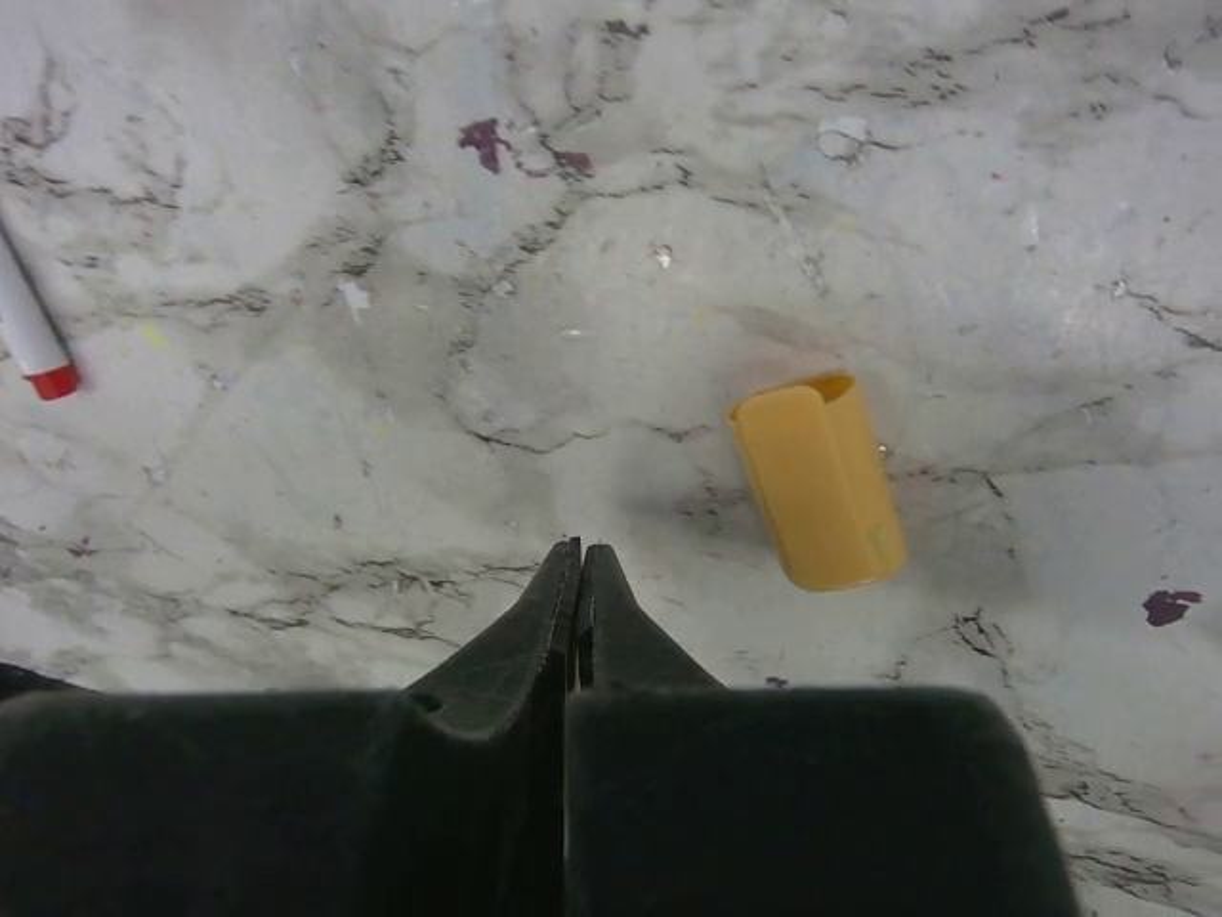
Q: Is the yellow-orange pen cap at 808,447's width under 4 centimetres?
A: yes
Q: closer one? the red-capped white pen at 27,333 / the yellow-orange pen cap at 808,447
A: Should be the yellow-orange pen cap.
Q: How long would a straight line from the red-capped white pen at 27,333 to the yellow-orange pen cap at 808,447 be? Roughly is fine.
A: Best guess: 19 centimetres.
